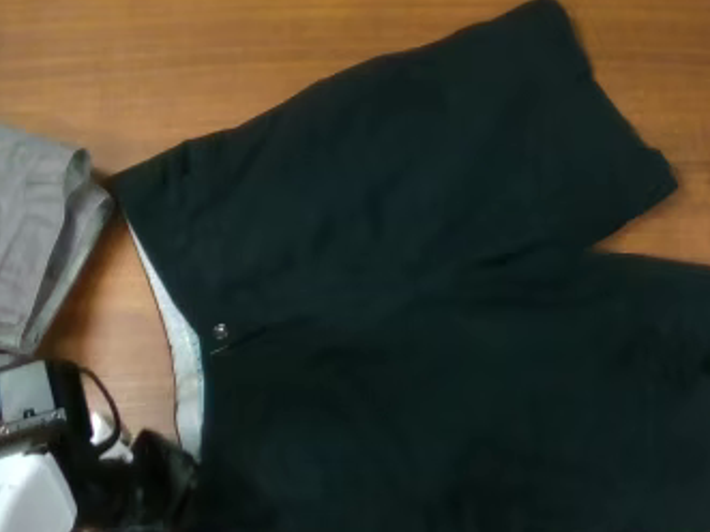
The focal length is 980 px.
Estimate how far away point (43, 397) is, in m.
0.706
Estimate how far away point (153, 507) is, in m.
0.773
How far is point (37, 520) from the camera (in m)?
0.577
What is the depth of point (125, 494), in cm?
74.4
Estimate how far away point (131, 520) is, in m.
0.755
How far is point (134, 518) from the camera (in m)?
0.756
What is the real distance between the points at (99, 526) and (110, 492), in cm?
2.6
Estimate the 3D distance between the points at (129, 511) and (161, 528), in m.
0.045
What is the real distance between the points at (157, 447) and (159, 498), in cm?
4.5
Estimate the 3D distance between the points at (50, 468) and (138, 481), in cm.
15.9
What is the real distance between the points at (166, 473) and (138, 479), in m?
0.032
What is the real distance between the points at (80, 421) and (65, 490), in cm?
12.1
